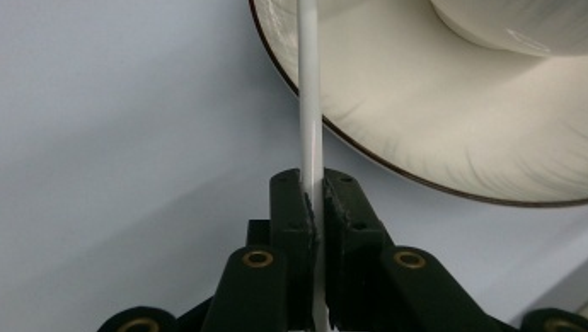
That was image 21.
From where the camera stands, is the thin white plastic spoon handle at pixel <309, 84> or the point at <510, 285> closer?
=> the thin white plastic spoon handle at pixel <309, 84>
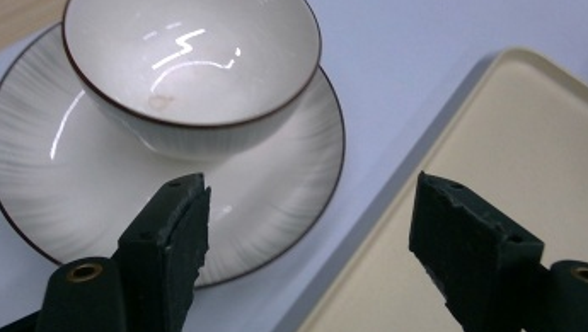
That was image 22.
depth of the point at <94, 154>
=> 199 millimeters
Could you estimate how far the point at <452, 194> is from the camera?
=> 86 millimeters
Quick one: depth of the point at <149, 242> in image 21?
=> 134 millimeters
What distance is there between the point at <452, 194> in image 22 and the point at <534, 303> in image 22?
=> 27 millimeters
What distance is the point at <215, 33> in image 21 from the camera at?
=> 163 millimeters
